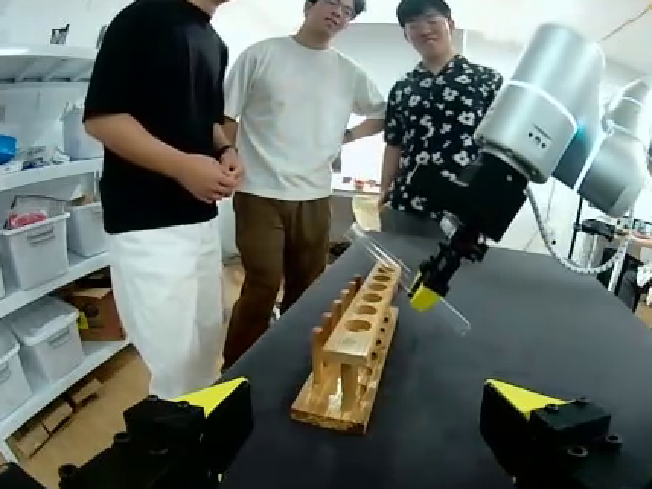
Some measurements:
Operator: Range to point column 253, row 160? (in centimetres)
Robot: 106.2 centimetres
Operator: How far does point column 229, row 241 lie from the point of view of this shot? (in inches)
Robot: 112.6 inches
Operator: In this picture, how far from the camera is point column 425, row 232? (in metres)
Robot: 1.076 metres
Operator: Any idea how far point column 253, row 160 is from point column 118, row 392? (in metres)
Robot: 1.188 metres
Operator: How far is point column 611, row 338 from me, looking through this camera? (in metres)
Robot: 0.364 metres
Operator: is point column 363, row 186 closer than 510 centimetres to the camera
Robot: yes
